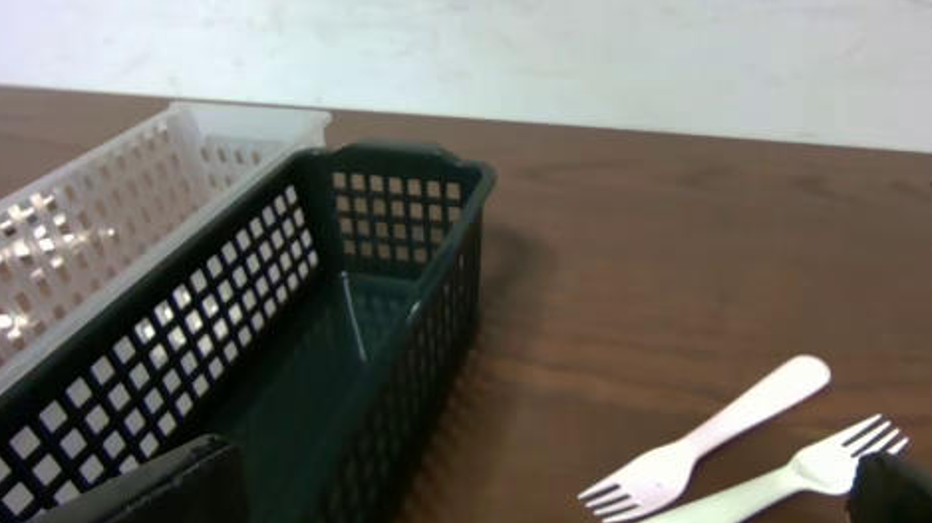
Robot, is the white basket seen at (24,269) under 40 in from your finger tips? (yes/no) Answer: yes
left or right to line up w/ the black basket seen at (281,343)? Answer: left
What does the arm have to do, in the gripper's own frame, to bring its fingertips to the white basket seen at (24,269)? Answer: 11.0 in to the left, 3.0 in down, 9.3 in forward
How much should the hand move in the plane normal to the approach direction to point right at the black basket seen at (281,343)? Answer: 5.9 in to the left, 4.8 in down
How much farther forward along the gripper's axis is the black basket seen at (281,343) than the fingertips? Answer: 9.4 in
